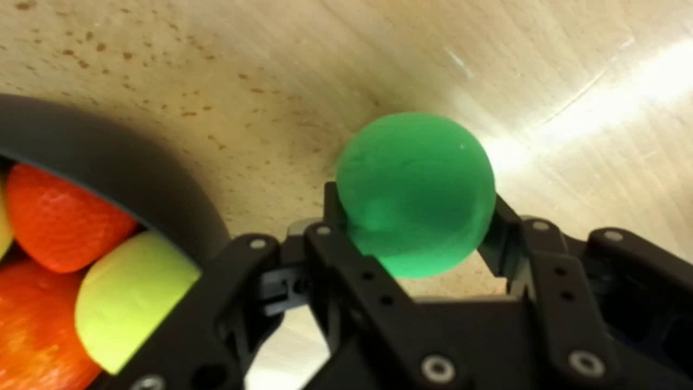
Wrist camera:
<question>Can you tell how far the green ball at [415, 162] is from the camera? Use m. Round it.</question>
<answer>Looks like 0.13 meters.</answer>
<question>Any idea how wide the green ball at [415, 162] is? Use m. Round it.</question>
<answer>That'd be about 0.05 meters.</answer>
